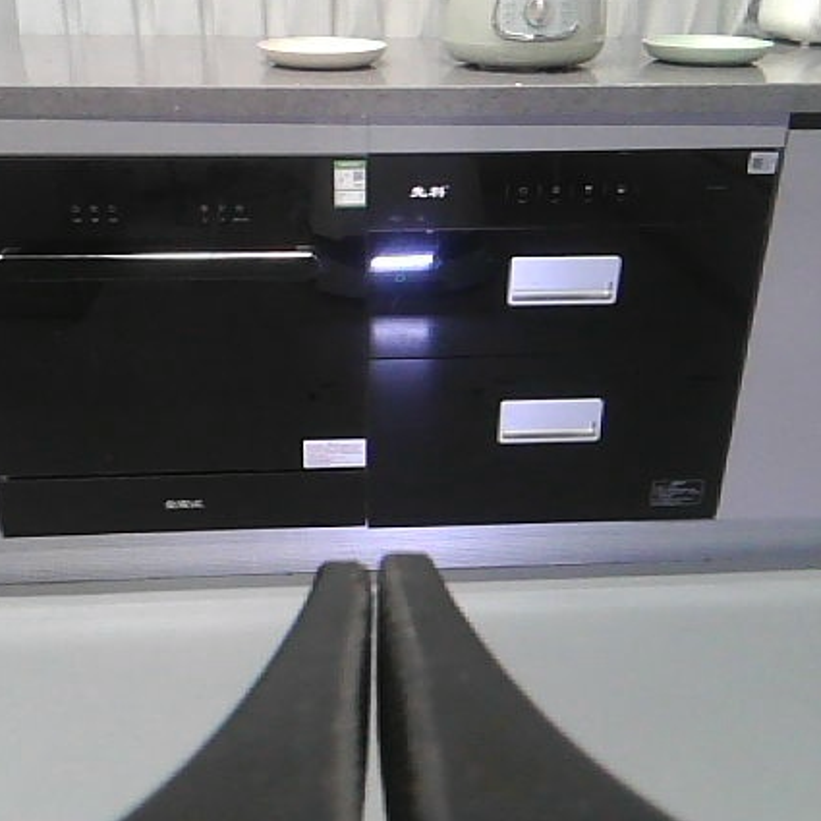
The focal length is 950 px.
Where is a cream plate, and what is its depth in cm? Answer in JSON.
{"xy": [317, 53], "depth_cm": 137.0}
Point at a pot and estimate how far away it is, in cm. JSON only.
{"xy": [510, 20], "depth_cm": 132.9}
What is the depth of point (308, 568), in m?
1.609
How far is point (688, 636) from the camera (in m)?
1.498
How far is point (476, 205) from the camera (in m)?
1.349
